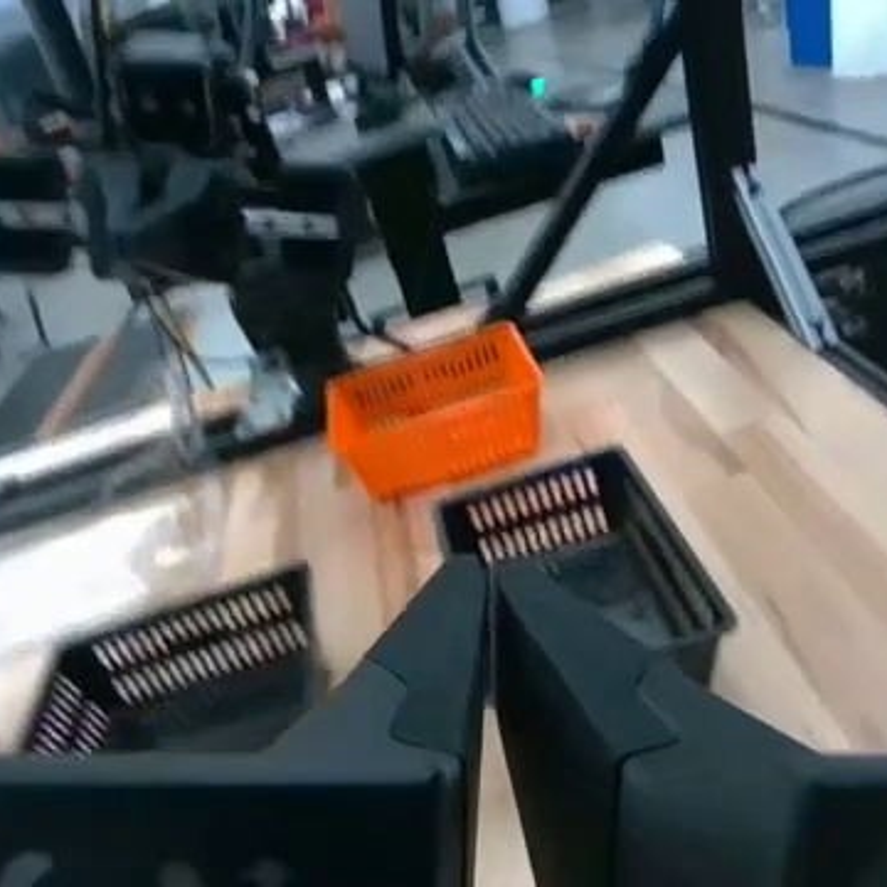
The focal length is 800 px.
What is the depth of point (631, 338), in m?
0.662
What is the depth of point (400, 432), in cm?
54.1
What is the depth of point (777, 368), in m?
0.565
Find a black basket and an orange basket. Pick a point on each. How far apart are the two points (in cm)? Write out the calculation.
Black basket: pixel (195, 678), depth: about 46.9 cm
Orange basket: pixel (464, 439), depth: about 54.8 cm
Difference in the image plane: about 21.6 cm
Depth difference = 54.8 - 46.9 = 7.9 cm
Straight-line distance = sqrt(difference in the image plane^2 + depth difference^2) = sqrt(21.6^2 + 7.9^2) = 23.0 cm
